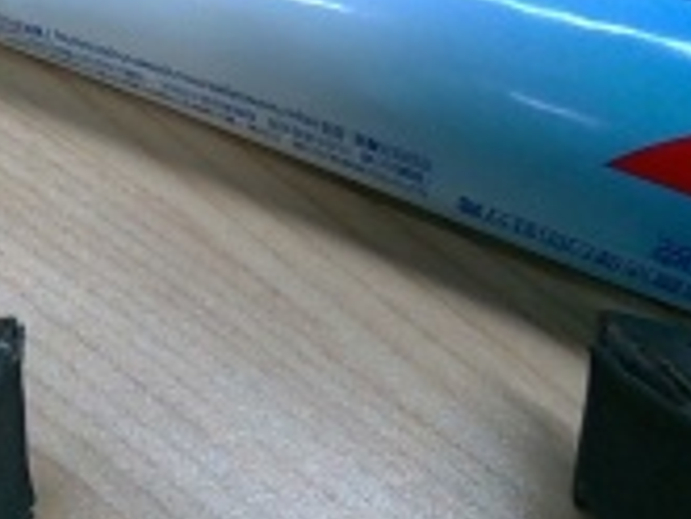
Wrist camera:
> What's the z-distance of the toothpaste tube seen at (429, 56) from the camera?
0.109 metres, roughly.
> Can you tell how much farther the camera is from pixel (358, 198) than from pixel (680, 399)?
Around 0.052 metres deeper.
> Is it the case that pixel (684, 299) is closer to the camera than pixel (14, 81)? True or false?
True
> I'm wondering how far pixel (14, 81) is from the toothpaste tube seen at (429, 56).
approx 0.068 metres
> Give me the depth of pixel (324, 89).
Approximately 0.114 metres.
